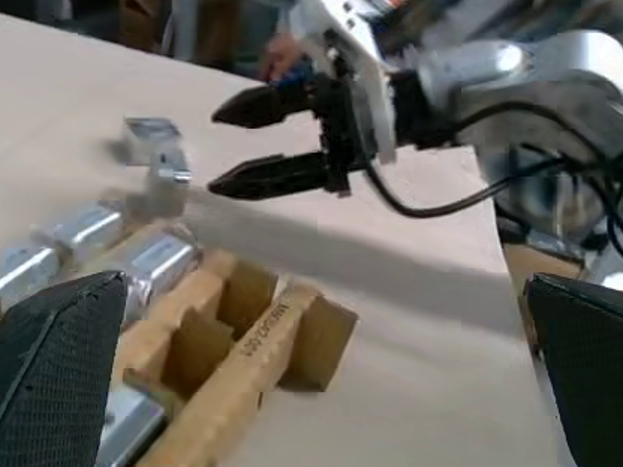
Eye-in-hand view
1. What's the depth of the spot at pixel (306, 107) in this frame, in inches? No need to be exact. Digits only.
15
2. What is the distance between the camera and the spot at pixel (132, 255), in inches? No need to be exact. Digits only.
11
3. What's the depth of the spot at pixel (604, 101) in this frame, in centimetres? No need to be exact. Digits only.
34
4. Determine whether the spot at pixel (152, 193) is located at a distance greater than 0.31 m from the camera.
yes
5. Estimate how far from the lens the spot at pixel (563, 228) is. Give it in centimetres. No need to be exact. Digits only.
84
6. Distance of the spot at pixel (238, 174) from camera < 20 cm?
no
